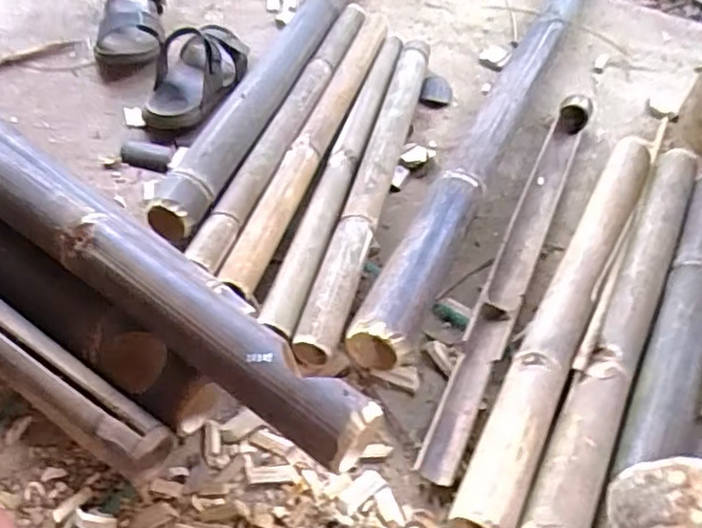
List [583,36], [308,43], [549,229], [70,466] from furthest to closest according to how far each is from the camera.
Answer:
1. [583,36]
2. [308,43]
3. [549,229]
4. [70,466]

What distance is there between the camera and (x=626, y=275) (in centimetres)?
78.0

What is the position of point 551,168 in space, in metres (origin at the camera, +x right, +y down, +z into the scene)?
(0.280, -0.137, 0.947)

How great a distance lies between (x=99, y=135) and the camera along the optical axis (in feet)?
2.79

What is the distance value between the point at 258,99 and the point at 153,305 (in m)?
0.40

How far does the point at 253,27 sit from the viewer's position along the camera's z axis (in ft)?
3.49

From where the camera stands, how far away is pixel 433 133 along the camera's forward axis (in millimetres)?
975

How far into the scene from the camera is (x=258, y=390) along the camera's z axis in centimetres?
52.6

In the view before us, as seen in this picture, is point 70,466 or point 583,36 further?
point 583,36

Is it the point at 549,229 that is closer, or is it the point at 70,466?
the point at 70,466

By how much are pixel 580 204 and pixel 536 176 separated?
6.9 centimetres

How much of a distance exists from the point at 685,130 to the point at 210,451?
90.7cm

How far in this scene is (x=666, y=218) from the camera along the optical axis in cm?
86.0

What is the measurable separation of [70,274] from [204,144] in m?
0.25

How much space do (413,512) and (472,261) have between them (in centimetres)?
32.9

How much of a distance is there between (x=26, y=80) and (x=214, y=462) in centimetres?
64.4

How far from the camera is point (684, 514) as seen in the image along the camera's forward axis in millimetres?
281

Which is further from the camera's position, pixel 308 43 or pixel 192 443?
pixel 308 43

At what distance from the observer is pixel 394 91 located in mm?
950

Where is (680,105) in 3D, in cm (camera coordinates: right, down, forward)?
(53.2, -26.1, 111.3)

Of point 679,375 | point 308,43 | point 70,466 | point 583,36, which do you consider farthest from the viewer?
point 583,36

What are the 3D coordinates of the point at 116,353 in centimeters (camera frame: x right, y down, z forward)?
(-22.3, 8.4, 58.2)

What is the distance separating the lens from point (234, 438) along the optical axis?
2.026ft
